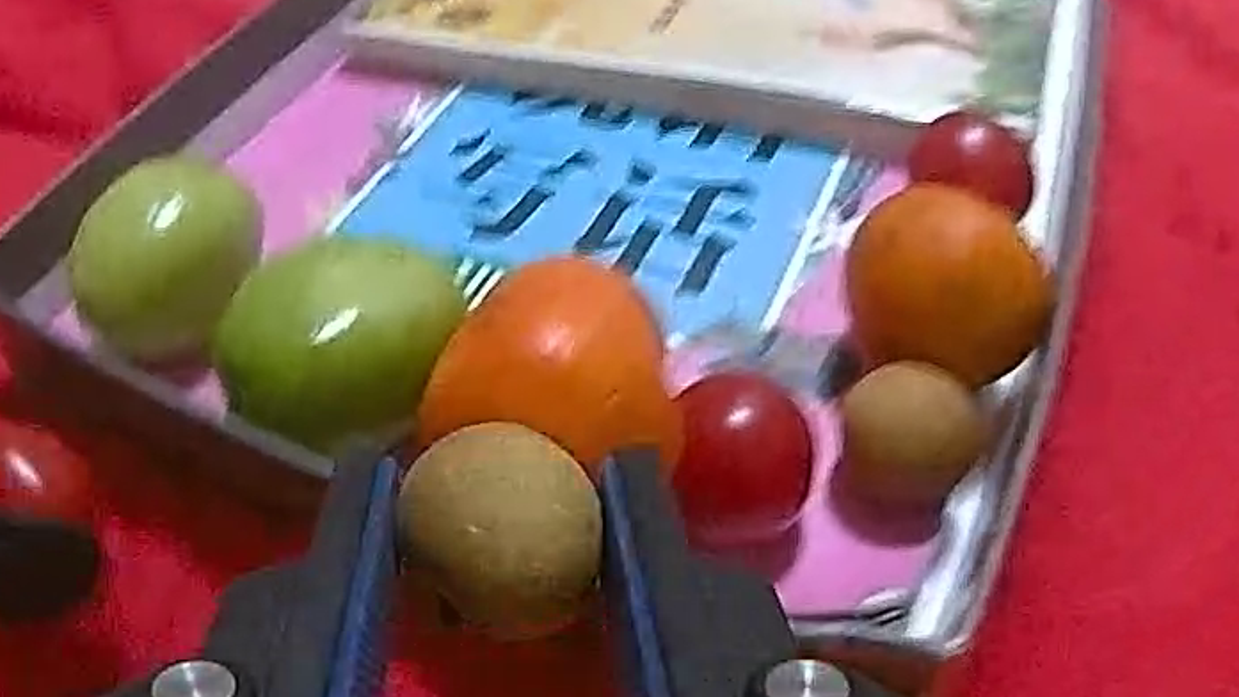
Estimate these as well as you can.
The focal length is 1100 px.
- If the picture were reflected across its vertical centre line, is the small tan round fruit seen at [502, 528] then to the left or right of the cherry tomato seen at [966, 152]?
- right
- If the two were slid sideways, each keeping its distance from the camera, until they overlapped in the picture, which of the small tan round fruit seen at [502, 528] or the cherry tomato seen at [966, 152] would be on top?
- the small tan round fruit
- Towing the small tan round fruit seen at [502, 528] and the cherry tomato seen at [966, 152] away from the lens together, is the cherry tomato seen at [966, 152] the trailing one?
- no
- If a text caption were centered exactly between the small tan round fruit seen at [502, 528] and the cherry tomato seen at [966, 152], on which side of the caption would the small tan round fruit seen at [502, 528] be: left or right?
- left
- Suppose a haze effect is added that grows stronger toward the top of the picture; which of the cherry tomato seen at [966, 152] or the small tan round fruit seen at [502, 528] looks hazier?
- the cherry tomato
